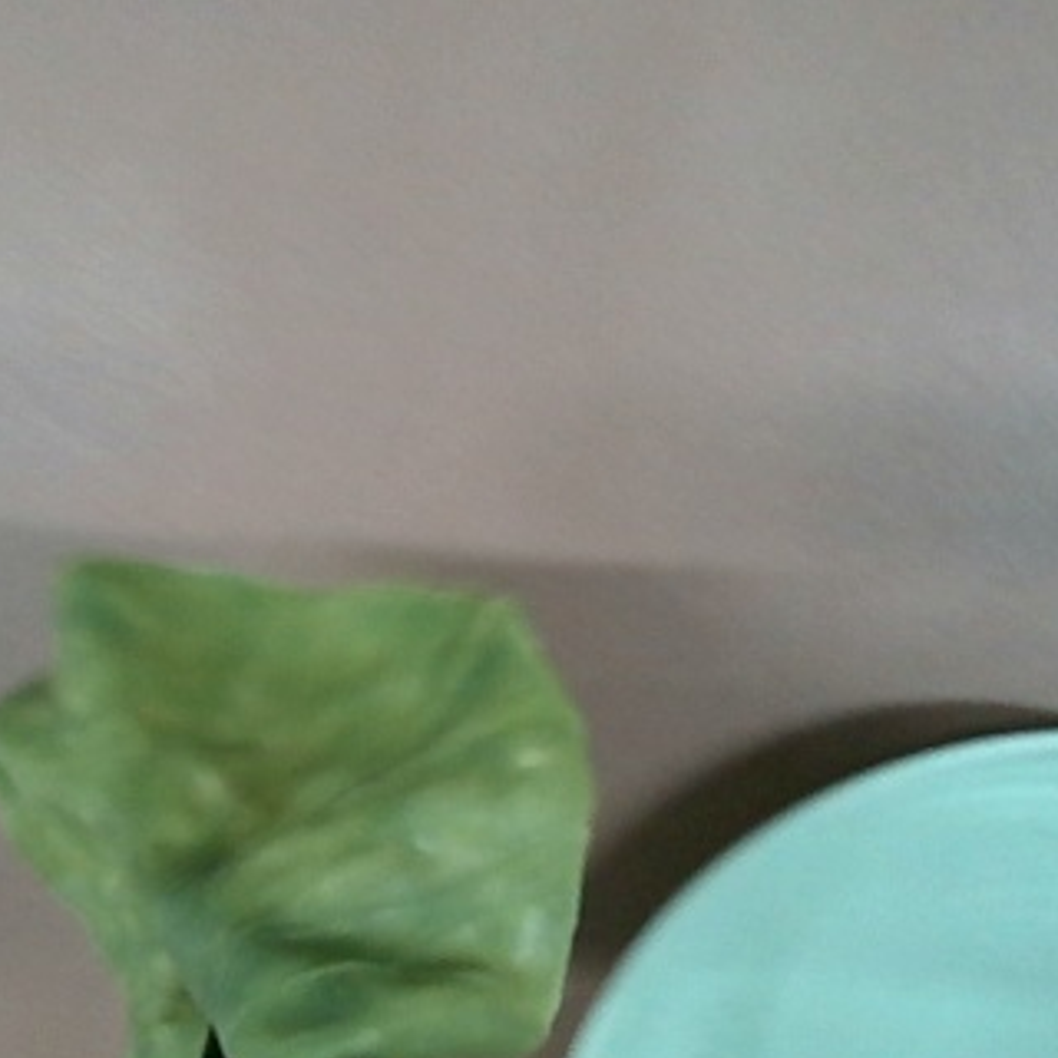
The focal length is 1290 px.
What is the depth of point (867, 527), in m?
0.243
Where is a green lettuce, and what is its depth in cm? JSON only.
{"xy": [302, 801], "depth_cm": 17.4}
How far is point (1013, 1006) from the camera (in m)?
0.253
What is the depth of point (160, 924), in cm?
16.3
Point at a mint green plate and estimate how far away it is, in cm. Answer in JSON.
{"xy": [1006, 1056], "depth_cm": 25.5}
